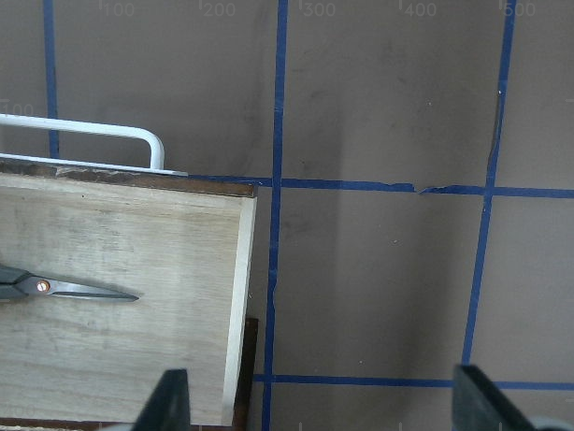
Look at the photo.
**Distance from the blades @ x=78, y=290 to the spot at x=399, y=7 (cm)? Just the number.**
41.4

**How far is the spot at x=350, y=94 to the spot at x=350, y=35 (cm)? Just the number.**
6.0

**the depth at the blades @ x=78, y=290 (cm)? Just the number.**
37.0

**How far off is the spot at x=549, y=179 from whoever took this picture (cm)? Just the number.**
48.1

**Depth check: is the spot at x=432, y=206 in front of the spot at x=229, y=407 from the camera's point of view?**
no

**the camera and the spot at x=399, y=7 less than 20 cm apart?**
no

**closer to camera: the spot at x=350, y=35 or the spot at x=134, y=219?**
spot at x=134, y=219

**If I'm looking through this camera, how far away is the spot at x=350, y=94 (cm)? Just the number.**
46.3

